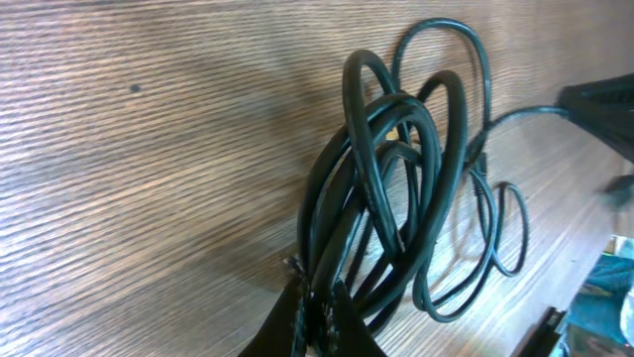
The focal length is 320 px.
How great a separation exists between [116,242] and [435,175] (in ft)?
0.408

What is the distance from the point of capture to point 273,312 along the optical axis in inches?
2.78

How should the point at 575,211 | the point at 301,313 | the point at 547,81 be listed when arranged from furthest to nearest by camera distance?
1. the point at 575,211
2. the point at 547,81
3. the point at 301,313

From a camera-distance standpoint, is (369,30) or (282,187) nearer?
(282,187)

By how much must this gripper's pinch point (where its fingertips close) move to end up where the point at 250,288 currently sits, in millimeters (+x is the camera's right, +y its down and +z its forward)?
(-33, 22, 69)

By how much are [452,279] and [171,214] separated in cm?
25.3

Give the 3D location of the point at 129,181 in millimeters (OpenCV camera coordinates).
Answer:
(-73, 1, 124)

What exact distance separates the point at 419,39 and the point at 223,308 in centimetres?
20.5

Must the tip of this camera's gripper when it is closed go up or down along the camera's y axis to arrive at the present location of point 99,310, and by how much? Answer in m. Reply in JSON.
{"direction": "down", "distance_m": 0.018}

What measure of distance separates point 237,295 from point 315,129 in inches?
3.72

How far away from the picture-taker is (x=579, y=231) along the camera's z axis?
0.529 meters

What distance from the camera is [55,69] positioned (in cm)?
10.7

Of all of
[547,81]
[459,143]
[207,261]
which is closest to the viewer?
[459,143]

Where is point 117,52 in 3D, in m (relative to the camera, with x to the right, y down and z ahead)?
(-0.073, -0.047, 0.116)

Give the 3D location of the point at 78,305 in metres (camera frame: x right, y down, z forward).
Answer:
(-0.090, 0.048, 0.120)

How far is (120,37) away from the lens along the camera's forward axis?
0.116 metres

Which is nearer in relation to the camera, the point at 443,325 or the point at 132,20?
the point at 132,20

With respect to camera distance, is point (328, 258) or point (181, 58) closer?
point (328, 258)

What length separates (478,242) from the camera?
1.027 ft

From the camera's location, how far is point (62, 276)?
116 mm

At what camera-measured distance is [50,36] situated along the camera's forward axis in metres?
0.105

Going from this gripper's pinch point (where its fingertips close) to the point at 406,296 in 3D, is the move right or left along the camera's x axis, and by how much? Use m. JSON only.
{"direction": "right", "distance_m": 0.070}

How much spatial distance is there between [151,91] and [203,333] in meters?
0.111

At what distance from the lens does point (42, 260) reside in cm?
11.1

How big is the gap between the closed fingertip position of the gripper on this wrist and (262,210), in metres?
0.074

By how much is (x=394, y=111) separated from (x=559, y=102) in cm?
22.3

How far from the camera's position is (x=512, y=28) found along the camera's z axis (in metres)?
0.295
